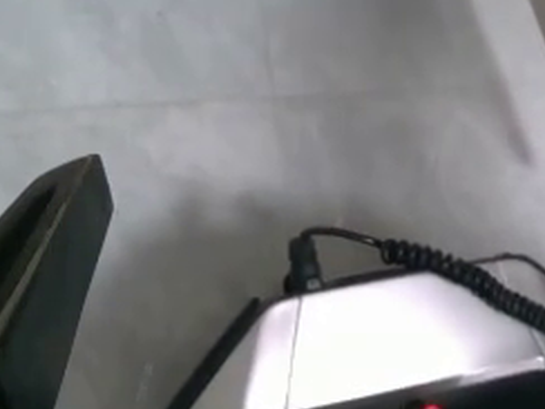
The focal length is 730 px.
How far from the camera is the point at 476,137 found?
0.89 metres

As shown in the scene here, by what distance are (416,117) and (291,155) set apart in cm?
16.7

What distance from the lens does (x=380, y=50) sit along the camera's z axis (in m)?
0.89

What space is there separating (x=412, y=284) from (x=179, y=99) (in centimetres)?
37.7

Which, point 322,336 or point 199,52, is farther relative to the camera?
point 199,52

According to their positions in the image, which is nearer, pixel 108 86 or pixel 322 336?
pixel 322 336

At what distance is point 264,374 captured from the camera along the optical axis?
554 mm

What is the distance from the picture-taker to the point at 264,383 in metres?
0.55

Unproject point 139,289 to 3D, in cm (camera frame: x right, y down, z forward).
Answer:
(-14.2, 9.0, 78.9)

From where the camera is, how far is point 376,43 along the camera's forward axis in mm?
888

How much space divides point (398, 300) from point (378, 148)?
0.32m

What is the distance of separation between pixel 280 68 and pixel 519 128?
1.032 feet

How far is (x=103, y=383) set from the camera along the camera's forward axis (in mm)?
769

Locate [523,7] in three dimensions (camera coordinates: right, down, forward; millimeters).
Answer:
(331, -260, 935)

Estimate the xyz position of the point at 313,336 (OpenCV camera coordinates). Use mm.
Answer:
(32, 102, 565)

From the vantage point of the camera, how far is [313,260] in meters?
0.61

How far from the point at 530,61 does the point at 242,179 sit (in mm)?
414

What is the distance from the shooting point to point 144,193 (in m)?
0.81

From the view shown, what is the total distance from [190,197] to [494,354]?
14.87 inches

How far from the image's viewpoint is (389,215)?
85.4 cm
